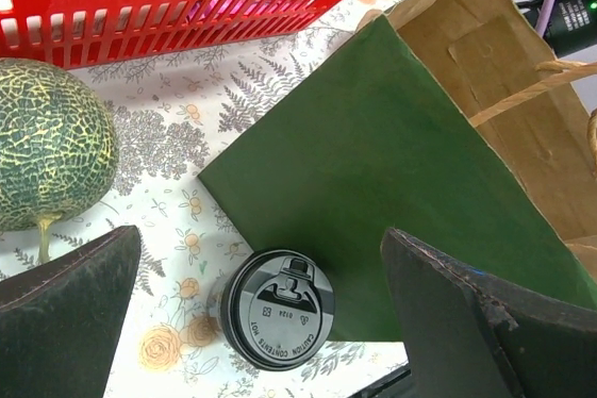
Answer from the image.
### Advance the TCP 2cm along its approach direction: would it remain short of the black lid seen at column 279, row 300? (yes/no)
Yes

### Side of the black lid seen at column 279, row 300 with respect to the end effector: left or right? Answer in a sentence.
The black lid seen at column 279, row 300 is positioned to the gripper's right.

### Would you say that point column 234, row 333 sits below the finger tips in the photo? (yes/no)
Yes.

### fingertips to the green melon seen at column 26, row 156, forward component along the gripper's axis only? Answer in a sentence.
In the pointing direction, the distance still to close between the jaws and the green melon seen at column 26, row 156 is 0.084m.

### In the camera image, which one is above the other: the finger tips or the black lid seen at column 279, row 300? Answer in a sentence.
In the camera image, the finger tips are above the black lid seen at column 279, row 300.

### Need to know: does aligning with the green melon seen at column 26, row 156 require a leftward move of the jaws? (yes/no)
Yes

